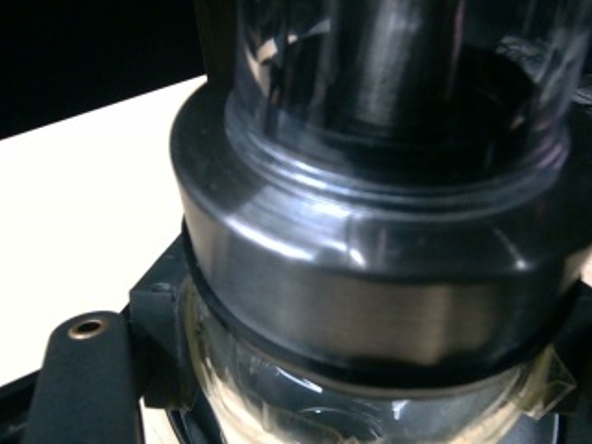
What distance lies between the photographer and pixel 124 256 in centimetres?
31.4

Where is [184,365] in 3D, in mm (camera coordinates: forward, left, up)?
(74, 20, -26)

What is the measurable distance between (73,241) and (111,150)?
12.2cm

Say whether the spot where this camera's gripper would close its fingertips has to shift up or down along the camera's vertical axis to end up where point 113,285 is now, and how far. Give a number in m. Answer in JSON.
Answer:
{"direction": "down", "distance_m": 0.040}

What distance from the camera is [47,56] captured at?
67.8cm

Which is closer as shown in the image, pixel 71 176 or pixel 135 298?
pixel 135 298

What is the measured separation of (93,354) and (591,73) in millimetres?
2072

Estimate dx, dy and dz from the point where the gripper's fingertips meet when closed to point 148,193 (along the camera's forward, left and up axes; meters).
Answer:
(0.253, 0.144, 0.032)

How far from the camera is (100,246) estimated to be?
1.048ft

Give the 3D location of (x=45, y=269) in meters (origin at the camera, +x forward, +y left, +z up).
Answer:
(0.304, 0.187, -0.035)

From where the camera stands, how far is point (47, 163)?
0.394 metres

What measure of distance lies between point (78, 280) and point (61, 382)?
272 millimetres

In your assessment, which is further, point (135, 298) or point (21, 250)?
point (21, 250)

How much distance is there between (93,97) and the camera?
776 mm

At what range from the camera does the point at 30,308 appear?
0.282m

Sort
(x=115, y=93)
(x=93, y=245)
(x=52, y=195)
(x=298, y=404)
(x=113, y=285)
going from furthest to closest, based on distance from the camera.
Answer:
(x=115, y=93), (x=52, y=195), (x=93, y=245), (x=113, y=285), (x=298, y=404)

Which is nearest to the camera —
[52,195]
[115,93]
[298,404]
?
[298,404]

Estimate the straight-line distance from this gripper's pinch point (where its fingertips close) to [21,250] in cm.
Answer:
30.6

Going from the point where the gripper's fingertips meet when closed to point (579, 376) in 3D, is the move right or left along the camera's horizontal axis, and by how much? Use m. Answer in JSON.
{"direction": "right", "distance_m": 0.039}

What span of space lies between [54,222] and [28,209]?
0.033 meters

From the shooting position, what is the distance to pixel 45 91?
2.323 feet

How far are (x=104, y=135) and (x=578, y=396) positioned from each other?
0.454 metres

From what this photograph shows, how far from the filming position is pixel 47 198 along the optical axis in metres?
0.360

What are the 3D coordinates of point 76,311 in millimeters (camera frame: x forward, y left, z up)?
(279, 150, -61)

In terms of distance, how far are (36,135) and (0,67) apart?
321 millimetres

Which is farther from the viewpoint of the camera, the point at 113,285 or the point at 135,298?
the point at 113,285

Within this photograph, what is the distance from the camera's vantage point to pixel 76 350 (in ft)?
0.205
